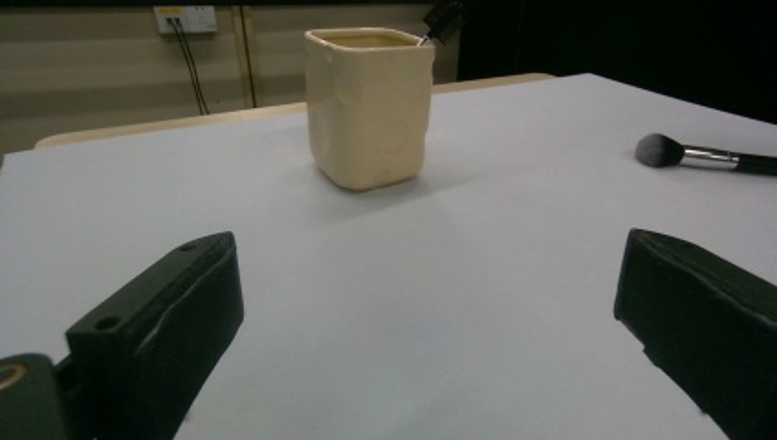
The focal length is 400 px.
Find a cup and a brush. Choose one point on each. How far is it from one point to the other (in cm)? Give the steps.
Cup: pixel (369, 105), depth: about 27.6 cm
Brush: pixel (695, 156), depth: about 38.1 cm
Difference across the image: about 31.1 cm
Depth difference = 38.1 - 27.6 = 10.5 cm
Distance = sqrt(difference across the image^2 + depth difference^2) = sqrt(31.1^2 + 10.5^2) = 32.8 cm
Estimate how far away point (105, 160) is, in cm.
35.0
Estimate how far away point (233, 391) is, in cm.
17.5
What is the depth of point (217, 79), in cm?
138.1
